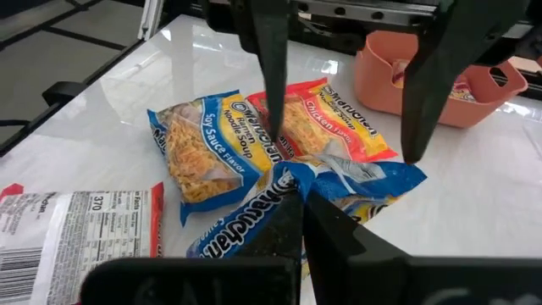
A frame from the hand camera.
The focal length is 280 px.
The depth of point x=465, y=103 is 34.1 centimeters.
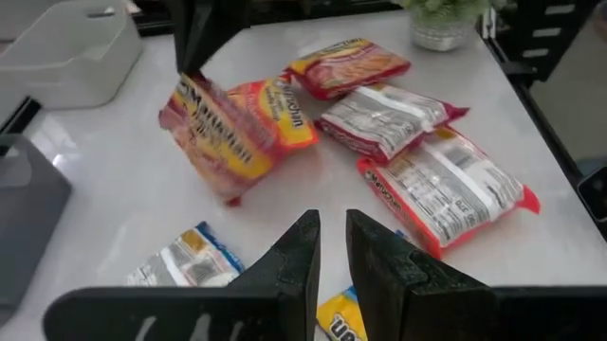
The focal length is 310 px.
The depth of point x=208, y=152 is 27.9 centimeters.
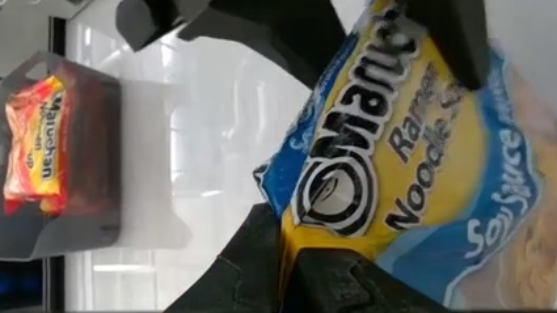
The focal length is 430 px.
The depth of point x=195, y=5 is 14.8 centimeters.
